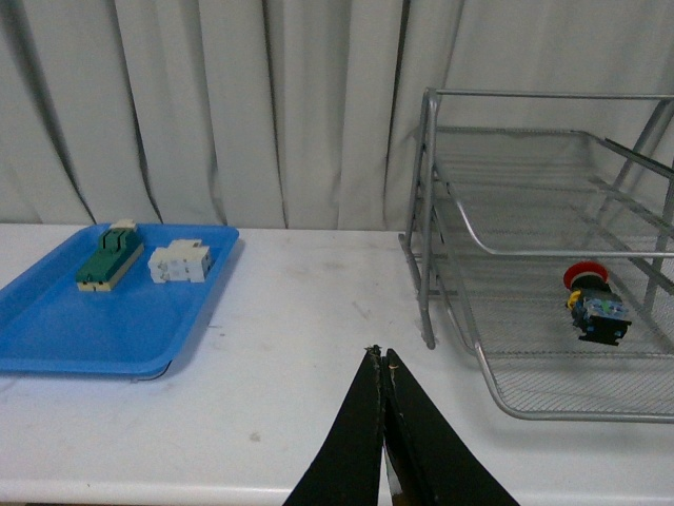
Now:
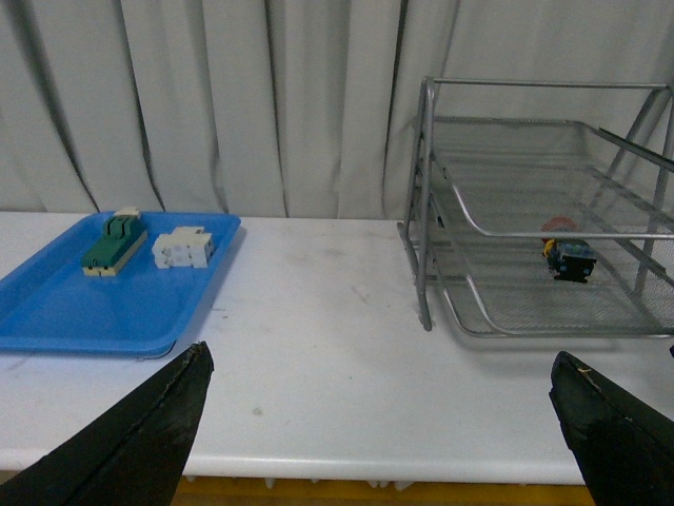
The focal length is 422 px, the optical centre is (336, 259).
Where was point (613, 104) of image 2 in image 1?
[619, 115]
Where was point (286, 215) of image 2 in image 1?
[286, 226]
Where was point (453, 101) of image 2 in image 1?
[455, 111]
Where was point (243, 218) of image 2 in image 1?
[242, 230]
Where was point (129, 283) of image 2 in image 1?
[124, 298]
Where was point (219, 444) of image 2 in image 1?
[215, 473]
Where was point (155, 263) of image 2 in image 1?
[151, 277]
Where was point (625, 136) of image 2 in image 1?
[632, 147]
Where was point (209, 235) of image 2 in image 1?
[206, 248]
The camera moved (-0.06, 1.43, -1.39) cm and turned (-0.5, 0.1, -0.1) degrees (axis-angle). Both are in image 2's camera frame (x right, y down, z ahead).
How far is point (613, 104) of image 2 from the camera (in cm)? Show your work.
In image 1: (619, 115)
Lens distortion: small
Corrected for the turn = (619, 115) rotated by (0.5, -0.1, 0.1) degrees = (619, 112)
Disparity in y = 112 − 104 = 8 px, too small to triangulate
Depth by eye ≈ 61.9 cm
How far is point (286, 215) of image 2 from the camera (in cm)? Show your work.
In image 1: (286, 226)
Lens distortion: small
Corrected for the turn = (286, 226) rotated by (0.5, -0.1, 0.1) degrees = (285, 222)
Disparity in y = 222 − 215 = 7 px, too small to triangulate
Depth by eye ≈ 74.7 cm
